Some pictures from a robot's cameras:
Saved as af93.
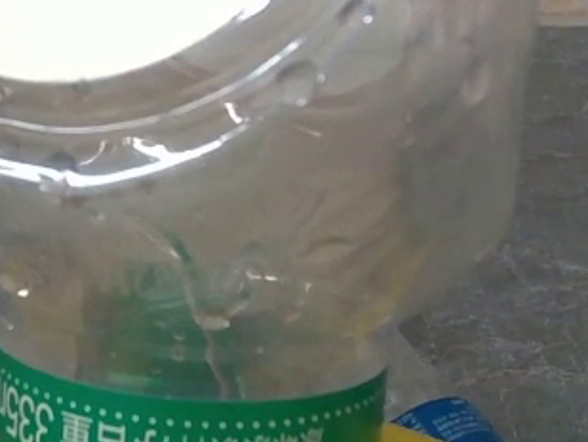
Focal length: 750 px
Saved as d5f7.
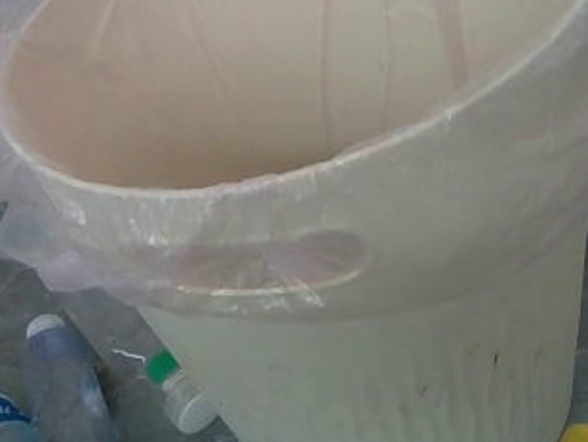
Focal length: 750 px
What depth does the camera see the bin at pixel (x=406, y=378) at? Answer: The photo places the bin at pixel (x=406, y=378) at a depth of 12.6in.
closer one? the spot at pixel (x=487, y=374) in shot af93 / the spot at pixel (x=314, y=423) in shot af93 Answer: Between the spot at pixel (x=487, y=374) in shot af93 and the spot at pixel (x=314, y=423) in shot af93, the lens is nearest to the spot at pixel (x=314, y=423) in shot af93.
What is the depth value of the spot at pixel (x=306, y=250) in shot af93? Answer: The depth of the spot at pixel (x=306, y=250) in shot af93 is 2.5in.
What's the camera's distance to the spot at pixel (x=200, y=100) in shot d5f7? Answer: Judging by eye, the spot at pixel (x=200, y=100) in shot d5f7 is 18.4in from the camera.
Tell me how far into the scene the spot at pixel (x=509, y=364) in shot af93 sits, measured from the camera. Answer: The distance from the camera to the spot at pixel (x=509, y=364) in shot af93 comes out to 15.1in.
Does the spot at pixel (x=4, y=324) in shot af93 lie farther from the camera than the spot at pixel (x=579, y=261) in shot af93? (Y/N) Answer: N.
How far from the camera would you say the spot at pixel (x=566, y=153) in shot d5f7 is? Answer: The spot at pixel (x=566, y=153) in shot d5f7 has a depth from the camera of 10.3in.
